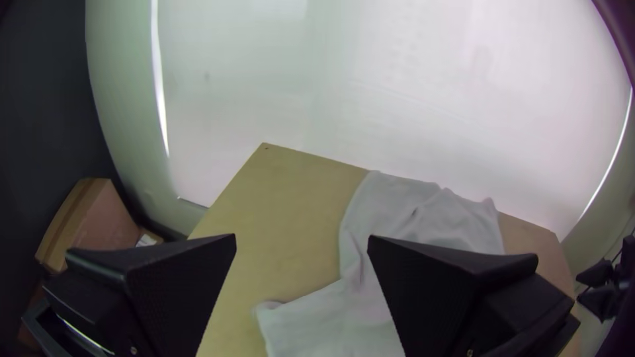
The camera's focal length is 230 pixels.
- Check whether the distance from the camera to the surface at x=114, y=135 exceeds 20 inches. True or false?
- true
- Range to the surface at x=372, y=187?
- 53.2 centimetres
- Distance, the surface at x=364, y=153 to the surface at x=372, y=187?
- 10.5 centimetres
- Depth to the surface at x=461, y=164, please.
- 52.1 centimetres
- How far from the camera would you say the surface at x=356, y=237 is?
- 41.5 centimetres
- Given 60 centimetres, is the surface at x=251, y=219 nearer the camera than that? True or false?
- true
